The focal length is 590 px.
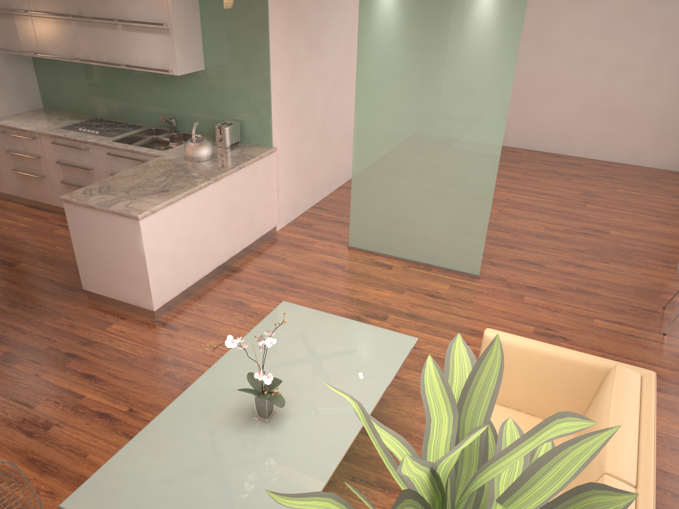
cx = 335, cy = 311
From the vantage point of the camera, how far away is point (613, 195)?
289 inches

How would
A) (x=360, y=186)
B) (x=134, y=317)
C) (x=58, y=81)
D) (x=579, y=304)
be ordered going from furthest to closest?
(x=58, y=81), (x=360, y=186), (x=579, y=304), (x=134, y=317)

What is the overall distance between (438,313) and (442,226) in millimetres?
910

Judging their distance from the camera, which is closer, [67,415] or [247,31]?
[67,415]

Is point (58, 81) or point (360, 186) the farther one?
point (58, 81)

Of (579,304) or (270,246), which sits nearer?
(579,304)

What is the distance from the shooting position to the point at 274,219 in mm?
5950

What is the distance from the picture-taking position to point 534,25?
8134mm

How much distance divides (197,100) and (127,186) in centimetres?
159

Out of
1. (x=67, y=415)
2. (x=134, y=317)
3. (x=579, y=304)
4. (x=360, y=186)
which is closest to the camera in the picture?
(x=67, y=415)

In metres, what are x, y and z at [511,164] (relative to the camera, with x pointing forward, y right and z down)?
(8.30, 2.50, -2.09)

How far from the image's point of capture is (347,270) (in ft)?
17.9

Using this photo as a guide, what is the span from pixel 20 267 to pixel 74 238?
111 cm

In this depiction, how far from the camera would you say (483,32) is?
4.40 m

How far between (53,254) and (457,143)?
385 cm

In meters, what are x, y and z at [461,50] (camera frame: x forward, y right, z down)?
(4.53, 0.98, -2.02)

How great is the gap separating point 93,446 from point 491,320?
308 centimetres

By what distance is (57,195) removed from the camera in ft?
20.4

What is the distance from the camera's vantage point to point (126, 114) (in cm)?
621

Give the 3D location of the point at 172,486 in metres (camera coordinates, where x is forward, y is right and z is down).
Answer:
(2.52, -0.70, 0.75)

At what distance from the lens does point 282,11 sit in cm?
521

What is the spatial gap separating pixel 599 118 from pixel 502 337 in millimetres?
6595

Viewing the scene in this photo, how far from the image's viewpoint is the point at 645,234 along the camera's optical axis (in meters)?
6.31
